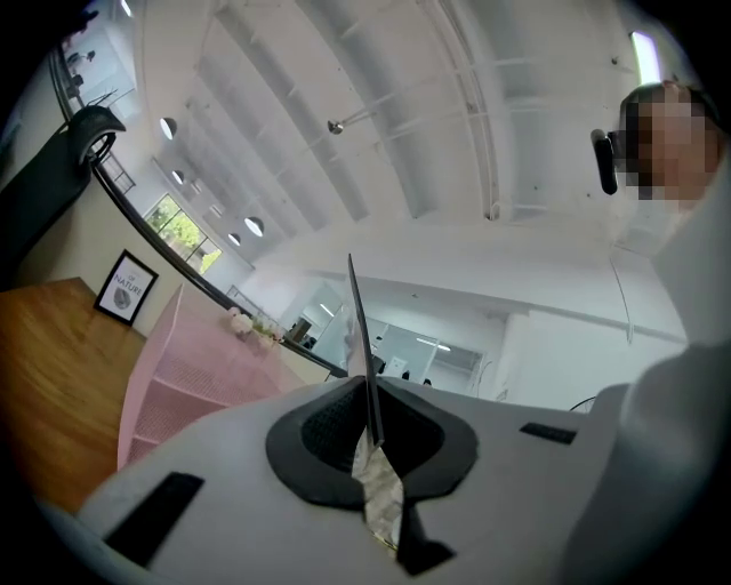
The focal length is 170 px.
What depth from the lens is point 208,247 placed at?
189.09 inches

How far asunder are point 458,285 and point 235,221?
22.810 ft

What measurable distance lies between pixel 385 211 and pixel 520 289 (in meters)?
2.68

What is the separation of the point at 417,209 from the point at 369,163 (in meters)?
1.12

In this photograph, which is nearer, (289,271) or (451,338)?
(451,338)

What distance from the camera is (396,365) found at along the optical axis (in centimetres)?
337.8

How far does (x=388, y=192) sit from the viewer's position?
109.26 inches

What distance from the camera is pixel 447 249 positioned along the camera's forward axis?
2009 millimetres

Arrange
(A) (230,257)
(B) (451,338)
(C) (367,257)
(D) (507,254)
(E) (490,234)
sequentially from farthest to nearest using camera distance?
(A) (230,257)
(B) (451,338)
(C) (367,257)
(E) (490,234)
(D) (507,254)

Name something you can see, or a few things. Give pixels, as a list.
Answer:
- organizer [190,365]

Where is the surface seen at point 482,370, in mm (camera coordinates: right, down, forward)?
(2093, 1425, 2620)

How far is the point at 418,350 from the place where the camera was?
339.1 cm

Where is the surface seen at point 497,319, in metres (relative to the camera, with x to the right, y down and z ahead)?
(2.649, 0.554, 2.992)

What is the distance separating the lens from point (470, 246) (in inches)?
73.53

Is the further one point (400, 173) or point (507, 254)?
point (400, 173)

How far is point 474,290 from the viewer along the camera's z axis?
151.2cm

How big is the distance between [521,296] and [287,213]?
210.45 inches

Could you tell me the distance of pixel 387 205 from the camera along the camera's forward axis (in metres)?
3.02
